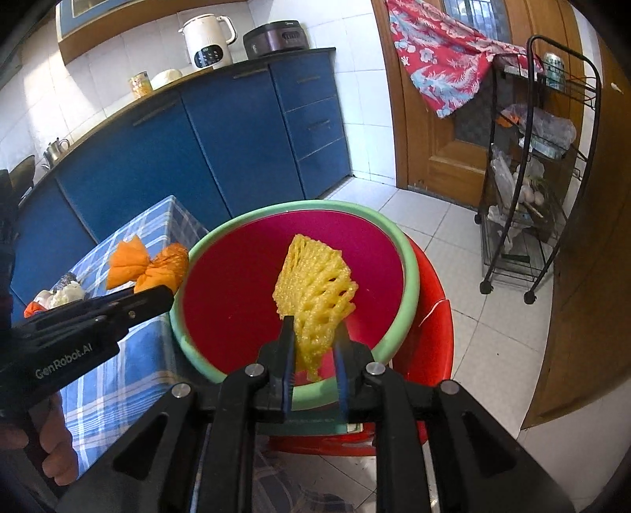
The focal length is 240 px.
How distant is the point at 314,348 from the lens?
100 millimetres

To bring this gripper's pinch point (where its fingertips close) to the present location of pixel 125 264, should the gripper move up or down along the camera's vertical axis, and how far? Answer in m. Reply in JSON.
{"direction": "up", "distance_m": 0.034}

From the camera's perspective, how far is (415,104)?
0.83 m

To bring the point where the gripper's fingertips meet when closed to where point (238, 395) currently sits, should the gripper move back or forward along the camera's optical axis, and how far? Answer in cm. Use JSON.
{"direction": "back", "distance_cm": 6.7}

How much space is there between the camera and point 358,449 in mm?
353

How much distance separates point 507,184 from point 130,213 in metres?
1.18

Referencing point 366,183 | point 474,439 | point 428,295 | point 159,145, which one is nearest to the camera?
point 474,439

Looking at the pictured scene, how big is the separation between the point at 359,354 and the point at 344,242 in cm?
24.0

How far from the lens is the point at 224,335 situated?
0.932 feet

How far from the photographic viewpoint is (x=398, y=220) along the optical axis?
1.05 meters

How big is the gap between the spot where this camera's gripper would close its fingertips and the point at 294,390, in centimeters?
6.2

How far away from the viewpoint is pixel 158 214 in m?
0.37

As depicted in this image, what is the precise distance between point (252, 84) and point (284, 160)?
369 millimetres

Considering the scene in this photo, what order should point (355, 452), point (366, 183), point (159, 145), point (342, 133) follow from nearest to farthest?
point (355, 452) → point (159, 145) → point (342, 133) → point (366, 183)

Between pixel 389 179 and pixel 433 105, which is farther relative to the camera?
pixel 389 179

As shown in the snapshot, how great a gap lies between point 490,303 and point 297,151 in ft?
3.27

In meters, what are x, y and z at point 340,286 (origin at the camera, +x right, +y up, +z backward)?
(0.012, -0.012, -0.110)

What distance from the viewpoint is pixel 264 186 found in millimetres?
958

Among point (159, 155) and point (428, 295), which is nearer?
point (428, 295)

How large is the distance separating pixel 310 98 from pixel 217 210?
0.66 meters

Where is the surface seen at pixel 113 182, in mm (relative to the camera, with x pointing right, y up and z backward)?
(-596, 234, -506)

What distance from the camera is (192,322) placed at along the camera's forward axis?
217 mm

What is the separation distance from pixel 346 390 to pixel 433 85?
955 mm

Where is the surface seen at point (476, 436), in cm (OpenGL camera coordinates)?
(4.7, -5.0, -4.3)

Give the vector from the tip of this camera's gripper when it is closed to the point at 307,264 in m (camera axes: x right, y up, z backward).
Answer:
(-0.004, 0.034, -0.003)

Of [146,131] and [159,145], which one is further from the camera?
[159,145]

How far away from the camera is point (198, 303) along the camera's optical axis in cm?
24.7
